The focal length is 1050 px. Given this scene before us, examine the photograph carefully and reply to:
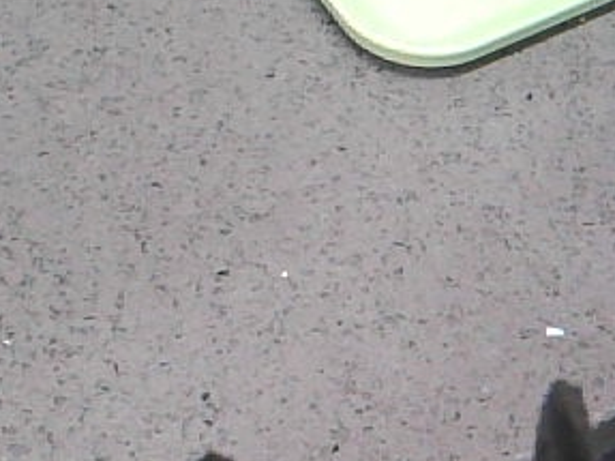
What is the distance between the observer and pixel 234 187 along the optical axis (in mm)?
341

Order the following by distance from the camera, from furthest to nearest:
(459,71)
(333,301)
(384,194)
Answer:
(459,71) → (384,194) → (333,301)

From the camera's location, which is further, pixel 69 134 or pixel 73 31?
pixel 73 31

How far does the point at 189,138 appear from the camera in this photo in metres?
0.35

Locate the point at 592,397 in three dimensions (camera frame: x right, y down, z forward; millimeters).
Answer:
(82, 48, 295)

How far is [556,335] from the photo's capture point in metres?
0.31

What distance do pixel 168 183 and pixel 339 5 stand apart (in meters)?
0.09

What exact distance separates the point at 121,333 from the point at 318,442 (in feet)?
0.22

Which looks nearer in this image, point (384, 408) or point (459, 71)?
point (384, 408)

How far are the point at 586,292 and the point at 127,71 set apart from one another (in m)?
0.17

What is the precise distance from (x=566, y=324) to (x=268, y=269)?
0.302 feet

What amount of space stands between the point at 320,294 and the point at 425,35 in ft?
0.37

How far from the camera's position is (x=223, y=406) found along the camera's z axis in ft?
0.97

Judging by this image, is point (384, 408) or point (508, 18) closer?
point (384, 408)

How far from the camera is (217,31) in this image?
381 millimetres

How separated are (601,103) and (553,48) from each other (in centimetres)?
2.9

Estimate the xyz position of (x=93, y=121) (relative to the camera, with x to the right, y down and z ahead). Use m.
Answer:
(-0.070, -0.035, 0.357)

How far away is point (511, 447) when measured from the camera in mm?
287

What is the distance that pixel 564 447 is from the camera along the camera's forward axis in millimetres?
115

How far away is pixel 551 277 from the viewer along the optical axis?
1.048 feet

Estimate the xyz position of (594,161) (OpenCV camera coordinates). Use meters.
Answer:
(0.096, -0.023, 0.346)

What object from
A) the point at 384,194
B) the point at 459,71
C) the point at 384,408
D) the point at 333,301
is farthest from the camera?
the point at 459,71

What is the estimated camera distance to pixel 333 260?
324 mm
